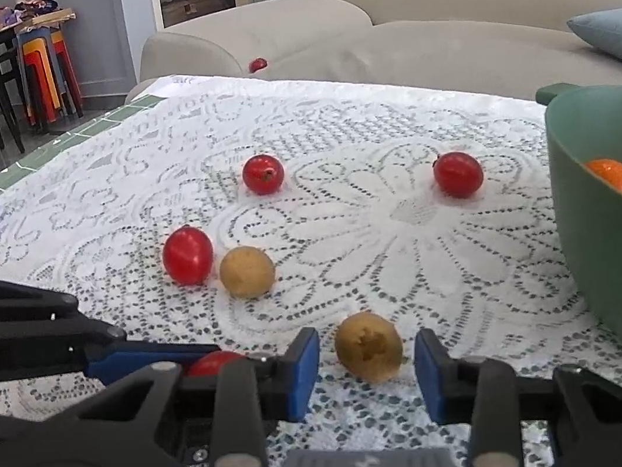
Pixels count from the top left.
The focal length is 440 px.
Along the camera's left-right direction, which way would the small tan fruit at column 368, row 346 have to move to get closer to the small red fruit at column 264, row 174: right or left? Answer: Left.
Which direction, left or right as seen by the camera, moves the small tan fruit at column 368, row 346 horizontally farther from the small red fruit at column 264, row 174? Answer: Right.
Applying a synthetic depth-of-field filter focused right near the lens, which would lose more detail, the small red fruit at column 264, row 174 or the small tan fruit at column 368, row 346? Answer: The small red fruit.
